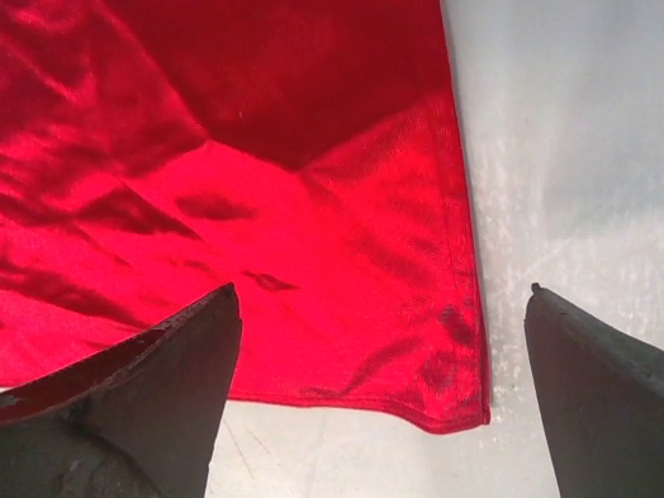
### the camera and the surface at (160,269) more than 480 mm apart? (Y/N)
N

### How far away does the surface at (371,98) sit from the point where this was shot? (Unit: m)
0.144 m

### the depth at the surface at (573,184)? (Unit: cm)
14.1 cm

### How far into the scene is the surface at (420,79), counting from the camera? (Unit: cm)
13.6 cm

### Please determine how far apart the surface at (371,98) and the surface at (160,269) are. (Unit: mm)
115 mm

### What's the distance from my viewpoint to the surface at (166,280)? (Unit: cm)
21.9 cm

